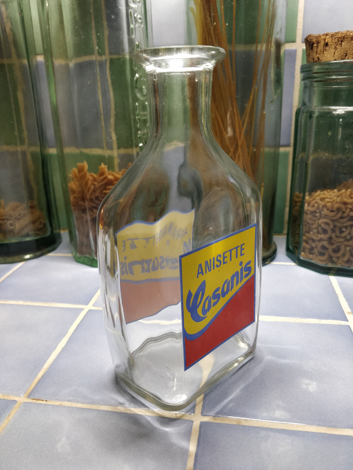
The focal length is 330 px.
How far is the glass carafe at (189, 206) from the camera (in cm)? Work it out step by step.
Opposite edges: (180, 45), (177, 410)
Physical size ≈ 23.5 cm
Apparent size = √((180 − 177)² + (410 − 45)²) = 365 px
Distance from the camera = focal length × physical size / apparent size = 330 × 23.5 / 365 = 21.2 cm
